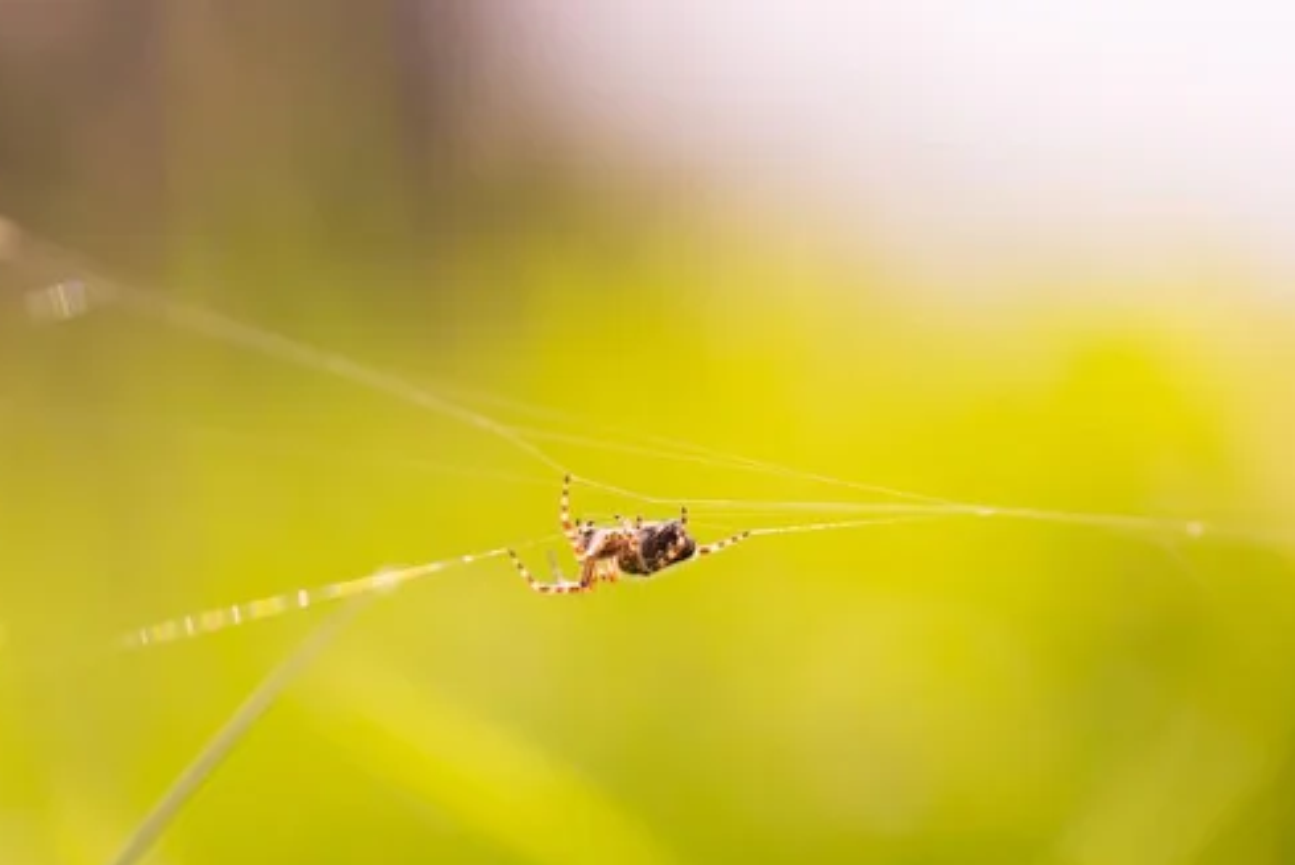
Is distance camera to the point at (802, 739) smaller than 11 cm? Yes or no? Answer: No
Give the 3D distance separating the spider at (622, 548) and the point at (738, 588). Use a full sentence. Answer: The distance separating the spider at (622, 548) and the point at (738, 588) is roughly 45 mm.
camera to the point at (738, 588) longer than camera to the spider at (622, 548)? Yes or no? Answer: Yes
